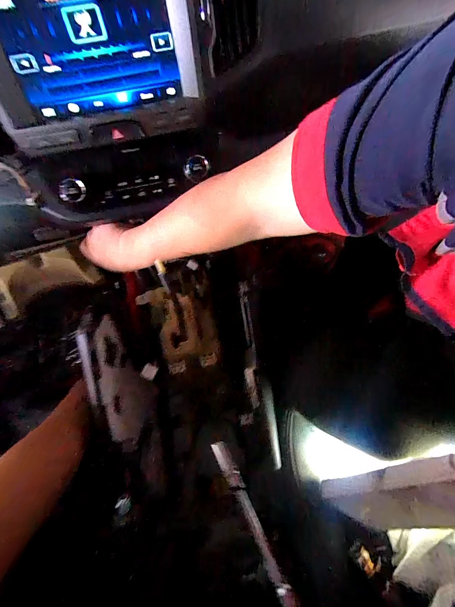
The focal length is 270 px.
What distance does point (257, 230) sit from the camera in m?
0.315

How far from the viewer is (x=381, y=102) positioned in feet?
0.613

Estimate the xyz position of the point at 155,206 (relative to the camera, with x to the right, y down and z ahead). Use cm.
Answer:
(-10.9, -14.8, 40.7)

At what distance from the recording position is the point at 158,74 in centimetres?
31.1

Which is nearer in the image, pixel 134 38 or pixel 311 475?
pixel 134 38

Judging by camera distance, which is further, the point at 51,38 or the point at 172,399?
the point at 172,399

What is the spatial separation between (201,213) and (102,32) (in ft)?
0.697

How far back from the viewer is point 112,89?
0.313m

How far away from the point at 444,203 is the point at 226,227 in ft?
0.647

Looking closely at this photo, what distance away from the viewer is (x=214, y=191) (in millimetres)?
292

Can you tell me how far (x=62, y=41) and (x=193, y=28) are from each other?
0.140m

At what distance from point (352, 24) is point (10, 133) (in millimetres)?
578

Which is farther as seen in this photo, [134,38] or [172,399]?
[172,399]

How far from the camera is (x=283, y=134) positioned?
0.371 metres

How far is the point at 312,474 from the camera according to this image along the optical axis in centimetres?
41.5

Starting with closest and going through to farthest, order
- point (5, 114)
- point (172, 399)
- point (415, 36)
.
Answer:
point (5, 114) → point (415, 36) → point (172, 399)

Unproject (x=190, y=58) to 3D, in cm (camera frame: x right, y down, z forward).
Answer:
(-3.9, -26.1, 28.4)

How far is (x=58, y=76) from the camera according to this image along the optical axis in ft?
0.974

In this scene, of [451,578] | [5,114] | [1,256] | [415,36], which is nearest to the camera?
[5,114]

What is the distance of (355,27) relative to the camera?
47.5cm

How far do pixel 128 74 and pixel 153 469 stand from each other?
66.7 centimetres

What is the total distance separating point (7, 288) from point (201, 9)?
0.805 m

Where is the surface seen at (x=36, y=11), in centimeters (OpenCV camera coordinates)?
(-18.9, -28.8, 26.3)
